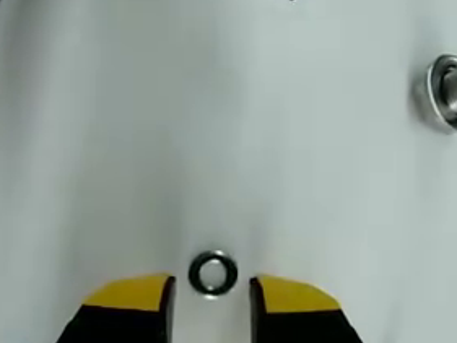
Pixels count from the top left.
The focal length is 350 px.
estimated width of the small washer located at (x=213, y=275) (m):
0.020
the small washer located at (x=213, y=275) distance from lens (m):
0.125
